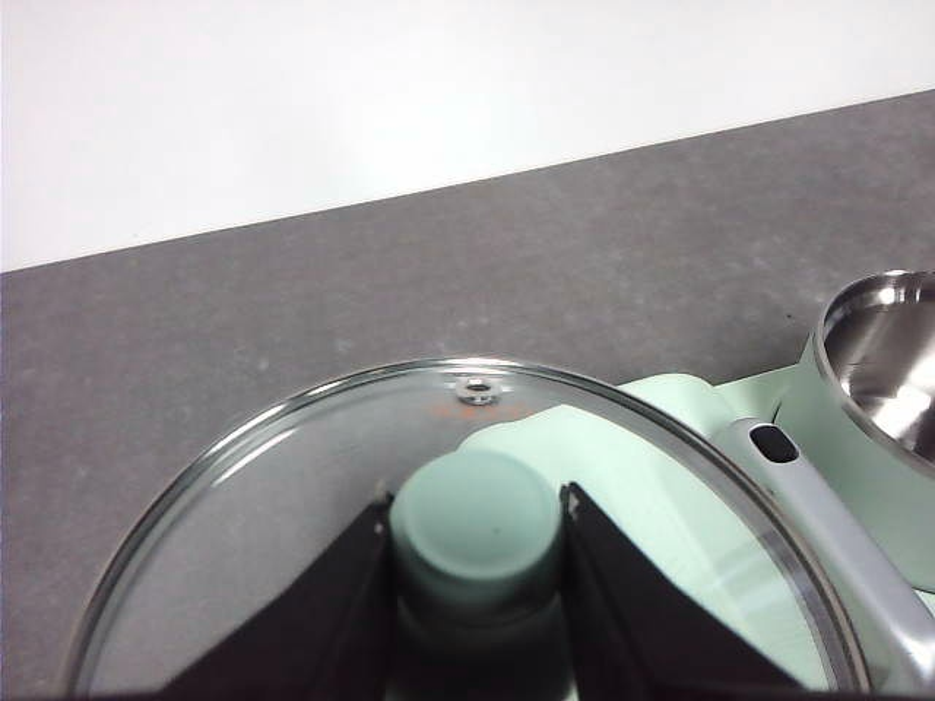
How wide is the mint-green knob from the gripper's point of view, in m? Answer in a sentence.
I'd estimate 0.026 m.
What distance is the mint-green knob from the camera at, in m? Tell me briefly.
Close to 0.105 m.
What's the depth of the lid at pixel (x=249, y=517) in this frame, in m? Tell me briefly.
About 0.159 m.
